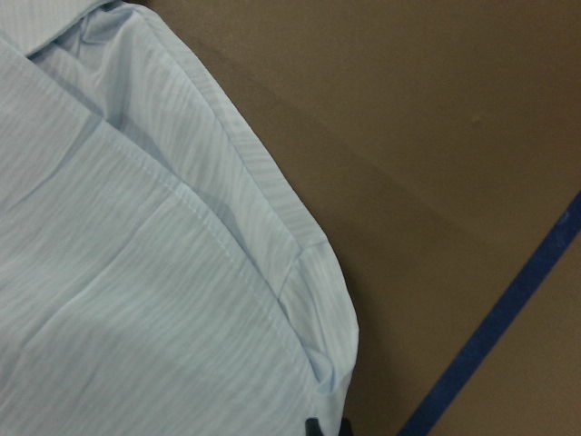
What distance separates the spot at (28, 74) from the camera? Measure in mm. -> 226 millimetres
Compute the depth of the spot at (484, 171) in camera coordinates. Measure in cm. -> 19.2 centimetres
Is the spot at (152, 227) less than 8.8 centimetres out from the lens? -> no
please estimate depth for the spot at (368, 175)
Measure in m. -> 0.200 metres
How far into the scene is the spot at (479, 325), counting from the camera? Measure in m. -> 0.188 metres
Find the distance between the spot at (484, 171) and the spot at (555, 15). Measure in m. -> 0.079 metres
